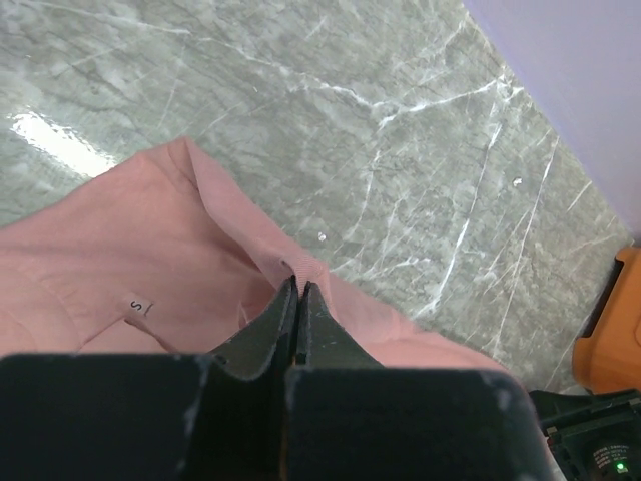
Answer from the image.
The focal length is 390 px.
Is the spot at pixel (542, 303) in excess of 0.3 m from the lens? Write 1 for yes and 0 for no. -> 1
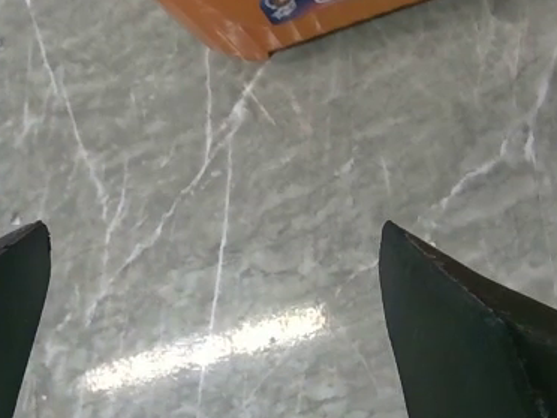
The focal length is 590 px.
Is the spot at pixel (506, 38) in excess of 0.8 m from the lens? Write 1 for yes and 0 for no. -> 0
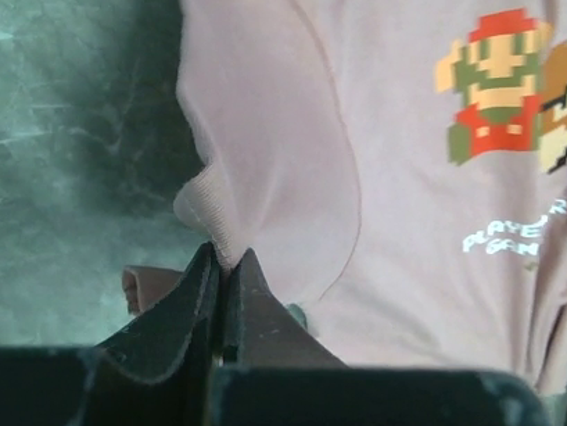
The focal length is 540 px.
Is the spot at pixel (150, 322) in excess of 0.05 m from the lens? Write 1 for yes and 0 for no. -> 1
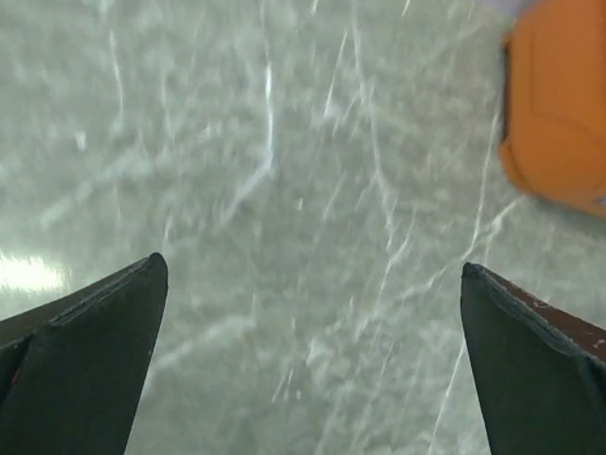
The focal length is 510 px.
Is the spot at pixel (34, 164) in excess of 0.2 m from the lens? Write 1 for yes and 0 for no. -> 1
